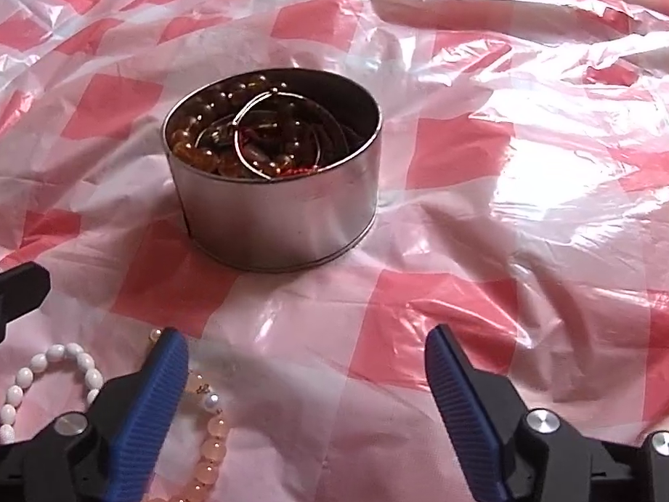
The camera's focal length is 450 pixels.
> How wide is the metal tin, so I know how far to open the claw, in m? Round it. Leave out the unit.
0.09
